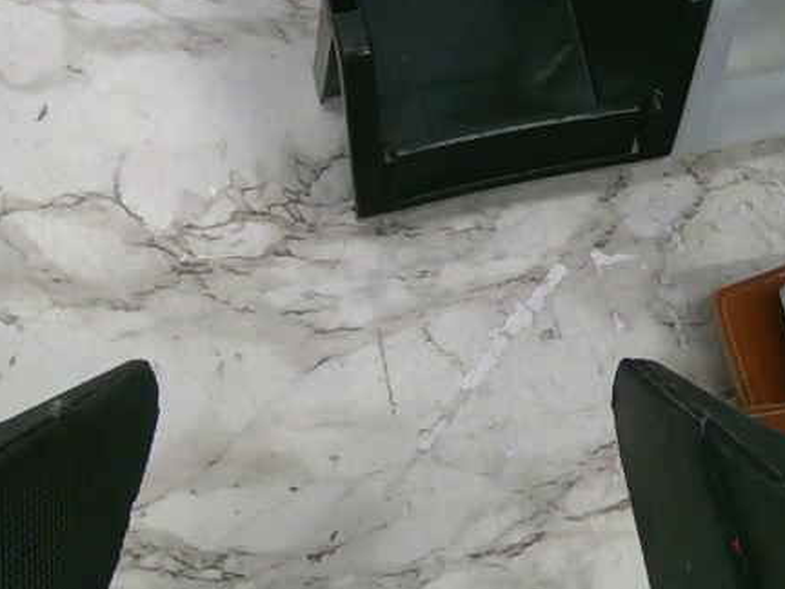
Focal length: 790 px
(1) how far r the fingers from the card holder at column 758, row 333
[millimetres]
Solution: 190 millimetres.
